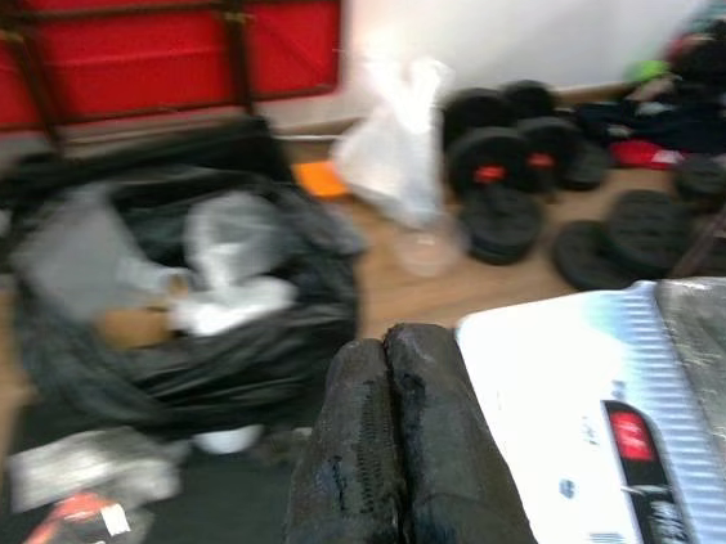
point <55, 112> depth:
98.4 cm.
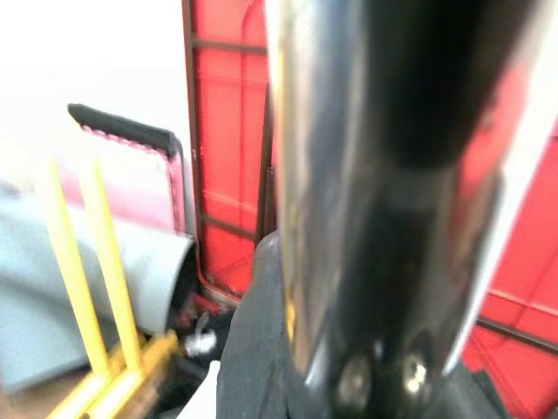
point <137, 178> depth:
96.4 cm.
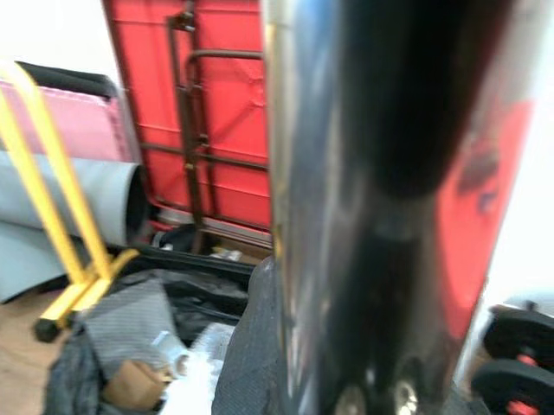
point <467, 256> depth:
7.2 cm.
